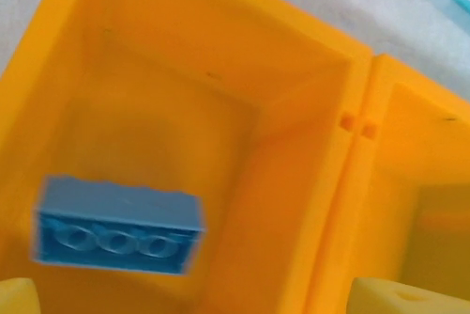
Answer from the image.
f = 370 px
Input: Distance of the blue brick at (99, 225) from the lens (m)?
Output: Around 0.146 meters.
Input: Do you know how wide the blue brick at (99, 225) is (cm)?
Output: Around 3.4 centimeters.
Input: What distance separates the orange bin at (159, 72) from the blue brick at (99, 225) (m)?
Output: Around 0.092 meters.
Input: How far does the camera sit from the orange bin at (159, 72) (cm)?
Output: Around 19.9 centimeters.
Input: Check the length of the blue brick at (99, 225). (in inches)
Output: Around 2.6 inches.
